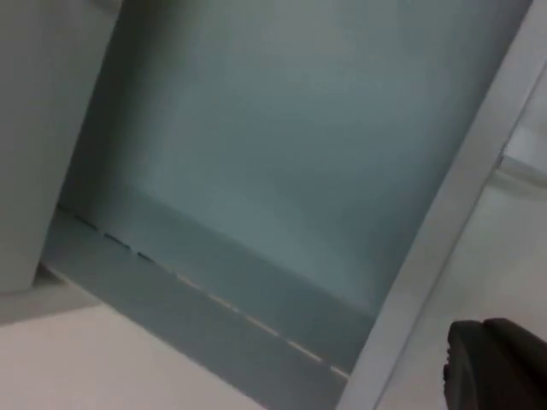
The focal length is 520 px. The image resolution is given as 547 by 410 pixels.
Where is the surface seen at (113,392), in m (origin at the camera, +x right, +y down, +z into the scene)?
(-0.104, 0.114, 0.337)

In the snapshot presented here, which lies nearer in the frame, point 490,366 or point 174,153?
point 490,366

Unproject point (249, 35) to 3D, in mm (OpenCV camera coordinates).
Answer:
(-13, -89, 261)

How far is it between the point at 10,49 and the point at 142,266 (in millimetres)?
130

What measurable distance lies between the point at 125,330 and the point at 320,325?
0.140 meters

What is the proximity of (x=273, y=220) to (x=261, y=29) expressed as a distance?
0.095 meters

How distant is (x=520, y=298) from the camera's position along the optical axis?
221 millimetres

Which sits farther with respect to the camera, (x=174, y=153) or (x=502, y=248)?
(x=174, y=153)

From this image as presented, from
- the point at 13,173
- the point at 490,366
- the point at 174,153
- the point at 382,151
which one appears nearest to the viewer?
the point at 490,366

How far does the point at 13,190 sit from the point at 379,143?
156 millimetres

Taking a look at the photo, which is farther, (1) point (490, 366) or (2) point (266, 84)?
(2) point (266, 84)

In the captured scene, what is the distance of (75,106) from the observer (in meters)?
0.212

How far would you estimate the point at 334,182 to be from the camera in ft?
0.830

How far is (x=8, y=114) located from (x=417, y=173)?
16.7 cm

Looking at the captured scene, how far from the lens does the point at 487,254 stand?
229 mm

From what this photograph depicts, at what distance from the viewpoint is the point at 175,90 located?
0.905 feet

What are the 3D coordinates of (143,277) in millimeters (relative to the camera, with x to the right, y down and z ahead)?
(-68, 32, 267)

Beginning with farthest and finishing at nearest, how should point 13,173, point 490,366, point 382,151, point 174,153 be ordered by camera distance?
point 174,153 → point 382,151 → point 13,173 → point 490,366

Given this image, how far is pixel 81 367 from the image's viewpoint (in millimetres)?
352

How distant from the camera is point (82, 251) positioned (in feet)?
0.872

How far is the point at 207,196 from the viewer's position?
0.914ft

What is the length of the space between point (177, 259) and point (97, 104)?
0.095 metres

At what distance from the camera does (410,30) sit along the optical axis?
23.5 cm
